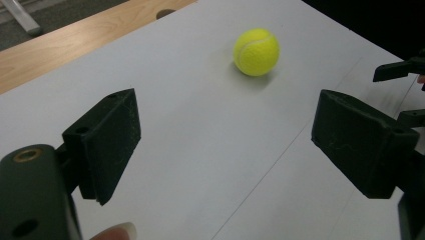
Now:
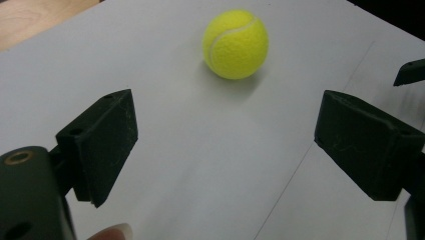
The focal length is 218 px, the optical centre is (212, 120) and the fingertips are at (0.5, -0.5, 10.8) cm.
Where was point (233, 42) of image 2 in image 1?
[255, 49]
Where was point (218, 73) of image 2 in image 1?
[242, 70]
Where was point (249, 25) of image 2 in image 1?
[266, 38]
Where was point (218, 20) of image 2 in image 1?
[246, 34]
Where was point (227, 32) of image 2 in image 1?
[251, 42]
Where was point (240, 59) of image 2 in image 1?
[259, 61]
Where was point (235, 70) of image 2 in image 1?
[255, 68]
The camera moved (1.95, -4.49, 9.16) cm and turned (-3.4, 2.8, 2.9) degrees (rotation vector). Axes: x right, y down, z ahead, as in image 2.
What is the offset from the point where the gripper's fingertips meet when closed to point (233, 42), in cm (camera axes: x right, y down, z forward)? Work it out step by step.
Same point in image 1: (255, 49)
Lens distortion: small
Corrected for the turn = (255, 49) rotated by (3.4, -2.8, -2.9) degrees = (241, 33)
Parallax in y = 33 - 42 = -9 px, too small to triangulate
Estimated depth ≈ 19.3 cm
Right of the camera = (x - centre x) × depth / focal length = (233 - 212) × 19.3 / 218 = 1.9 cm
Down from the camera = (y - centre y) × depth / focal length = (42 - 120) × 19.3 / 218 = -6.9 cm
From the fingertips = (right, down, depth) - fingertips = (1.9, -6.9, 19.3) - (0.5, -0.5, 10.8) = (1.4, -6.4, 8.5) cm
Between the fingers? no
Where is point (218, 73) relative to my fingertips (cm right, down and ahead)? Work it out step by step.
Same point in image 1: (242, 70)
Lens distortion: small
Corrected for the turn = (242, 70) rotated by (3.4, -2.8, -2.9) degrees = (229, 55)
Parallax in y = 55 - 73 = -18 px
Pixels from centre = 55 - 120 = -65 px
Depth = (focal length × move down - pixels from centre × move ahead) / parallax = (218 × (-4.49) - (-65) × 9.16) / (-18) = (-978.82 - (-595.4)) / (-18) = -383.42 / (-18) = 21.3 cm
Right of the camera = (x - centre x) × depth / focal length = (218 - 212) × 21.3 / 218 = 0.6 cm
Down from the camera = (y - centre y) × depth / focal length = (73 - 120) × 21.3 / 218 = -4.6 cm
From the fingertips = (right, down, depth) - fingertips = (0.6, -4.6, 21.3) - (0.5, -0.5, 10.8) = (0.1, -4.1, 10.5) cm
Between the fingers? no
